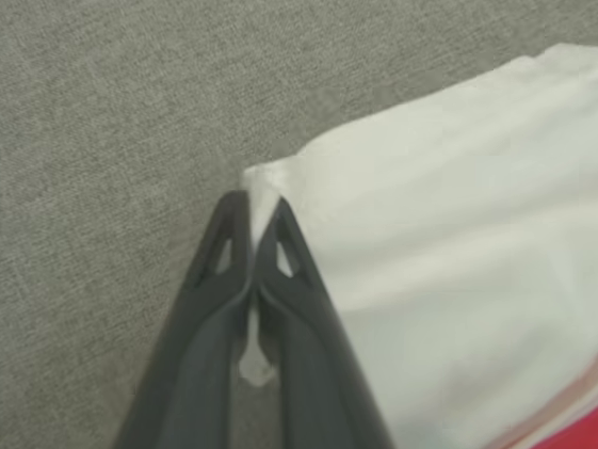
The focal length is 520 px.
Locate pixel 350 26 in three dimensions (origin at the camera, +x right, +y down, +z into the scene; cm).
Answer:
(1.6, -6.1, 15.9)

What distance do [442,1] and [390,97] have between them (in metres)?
0.037

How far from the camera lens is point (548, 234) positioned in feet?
0.448

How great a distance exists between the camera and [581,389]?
138mm

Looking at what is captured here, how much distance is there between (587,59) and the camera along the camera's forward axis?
15.4cm

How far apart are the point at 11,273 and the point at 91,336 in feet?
0.097

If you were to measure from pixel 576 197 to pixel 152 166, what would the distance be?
0.113 metres

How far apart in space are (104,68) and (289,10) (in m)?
0.060

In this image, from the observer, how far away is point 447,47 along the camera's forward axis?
6.28 inches

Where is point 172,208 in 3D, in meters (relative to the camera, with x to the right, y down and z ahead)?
(-0.036, -0.005, 0.146)

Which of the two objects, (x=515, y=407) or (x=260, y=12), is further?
(x=260, y=12)

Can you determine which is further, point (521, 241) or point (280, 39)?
point (280, 39)

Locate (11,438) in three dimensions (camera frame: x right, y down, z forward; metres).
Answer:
(-0.077, 0.058, 0.135)

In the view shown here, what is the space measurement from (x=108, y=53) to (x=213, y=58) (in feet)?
0.109

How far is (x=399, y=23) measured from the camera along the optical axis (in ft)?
0.524

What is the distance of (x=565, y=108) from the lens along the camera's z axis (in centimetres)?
14.4

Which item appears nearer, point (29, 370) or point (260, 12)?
point (29, 370)

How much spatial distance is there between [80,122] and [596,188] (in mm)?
143

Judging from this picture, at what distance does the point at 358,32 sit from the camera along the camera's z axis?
0.158 metres

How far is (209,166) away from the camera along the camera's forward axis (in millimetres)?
148

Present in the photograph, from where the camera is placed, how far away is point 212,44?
0.154m
